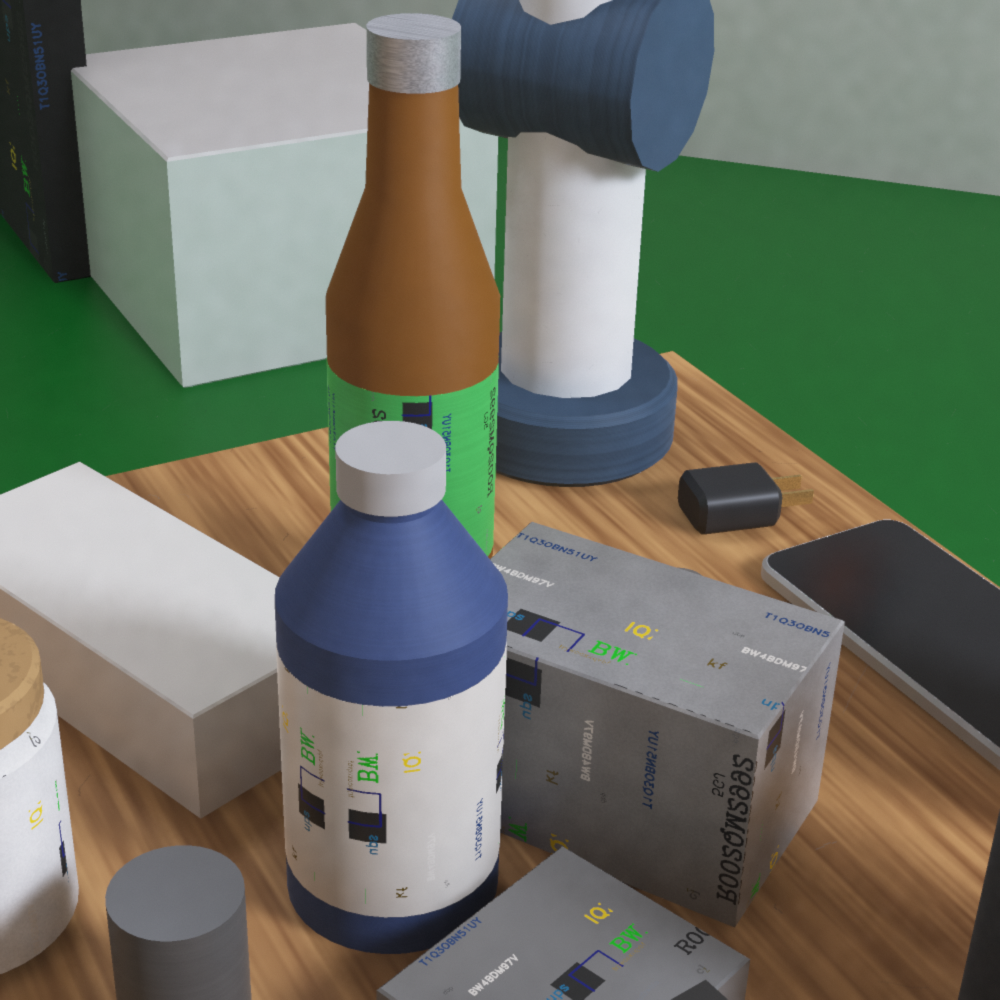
Operator: Depth of the plug from the viewer? Round it.
Robot: Approx. 73 cm.
Operator: What width must the gripper clear to close on the bottle at (391, 703)? Round it.
Robot: Approx. 6 cm.
Operator: So how long's the bottle at (391, 703)? Round it.
Robot: Approx. 16 cm.
Operator: Report the depth value at the box at (659, 719). Round it.
Robot: Approx. 52 cm.
